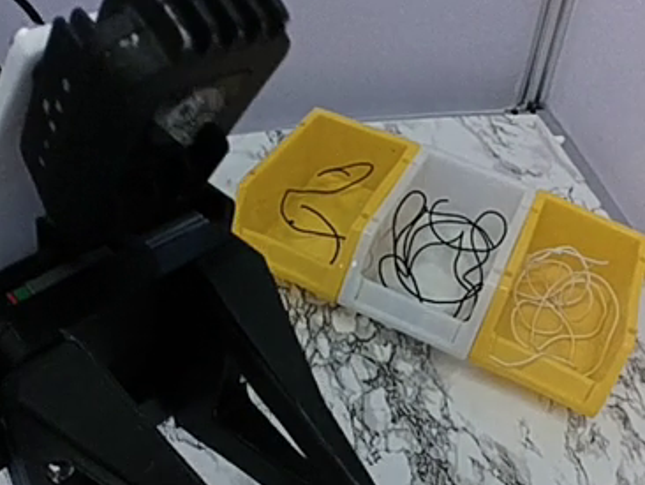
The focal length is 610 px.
hey which is further back, point x=362, y=193 or point x=311, y=425
1: point x=311, y=425
2: point x=362, y=193
2
Depth comparison between point x=32, y=71 and point x=626, y=448: which is farther?
1: point x=32, y=71
2: point x=626, y=448
2
From the camera, how far is point x=85, y=134?
1: 0.042 meters
2: 0.092 meters
2
How far is point x=362, y=193 away from point x=540, y=268?
1: 0.201 meters
2: 0.138 meters
3: 0.293 meters
4: 0.426 meters
1
How far away from the viewer does point x=178, y=208 sit?
1: 0.220 meters
2: 0.439 meters
3: 0.311 meters
4: 0.156 meters
4
Need depth of point x=540, y=268 from the camera.
1: 0.288 meters
2: 0.072 meters
3: 0.575 meters
4: 0.145 meters
3
Find the real distance, not the image one, between point x=311, y=425 and point x=85, y=134.
1: 0.184 meters
2: 0.086 meters
2
